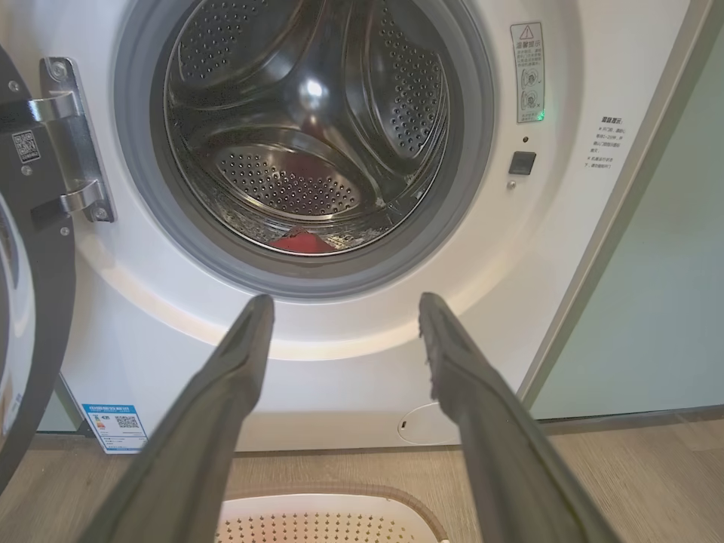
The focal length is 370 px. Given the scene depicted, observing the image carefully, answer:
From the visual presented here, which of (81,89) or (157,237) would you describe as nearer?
(81,89)

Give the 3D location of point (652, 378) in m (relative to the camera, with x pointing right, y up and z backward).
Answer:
(0.451, -0.166, -0.572)

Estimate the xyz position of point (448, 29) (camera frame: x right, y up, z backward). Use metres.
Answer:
(0.068, 0.189, -0.283)

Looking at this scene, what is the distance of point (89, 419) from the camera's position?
19.69 inches

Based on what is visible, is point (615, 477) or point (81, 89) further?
point (615, 477)

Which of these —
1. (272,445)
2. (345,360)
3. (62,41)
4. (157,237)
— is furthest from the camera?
(272,445)

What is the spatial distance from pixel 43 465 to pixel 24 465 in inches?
1.18

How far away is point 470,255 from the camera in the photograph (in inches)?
16.30

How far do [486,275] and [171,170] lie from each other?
1.118 ft

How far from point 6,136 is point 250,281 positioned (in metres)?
0.233

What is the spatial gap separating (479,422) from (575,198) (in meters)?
0.364

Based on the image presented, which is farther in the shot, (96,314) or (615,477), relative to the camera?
(615,477)

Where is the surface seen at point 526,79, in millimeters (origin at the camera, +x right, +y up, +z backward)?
(141, 165, -312)

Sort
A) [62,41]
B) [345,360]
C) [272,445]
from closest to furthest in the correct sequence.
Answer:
[62,41], [345,360], [272,445]

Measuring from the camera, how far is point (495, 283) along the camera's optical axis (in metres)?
0.417

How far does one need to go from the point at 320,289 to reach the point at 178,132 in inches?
8.38

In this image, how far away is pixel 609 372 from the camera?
1.799ft

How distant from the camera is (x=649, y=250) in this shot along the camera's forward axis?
0.421 metres

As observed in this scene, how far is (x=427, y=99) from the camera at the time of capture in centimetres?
31.6

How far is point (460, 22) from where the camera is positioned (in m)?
0.282

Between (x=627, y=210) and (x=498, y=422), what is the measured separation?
0.423 m

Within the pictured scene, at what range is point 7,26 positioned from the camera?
0.250 metres

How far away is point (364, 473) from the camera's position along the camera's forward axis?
0.586m
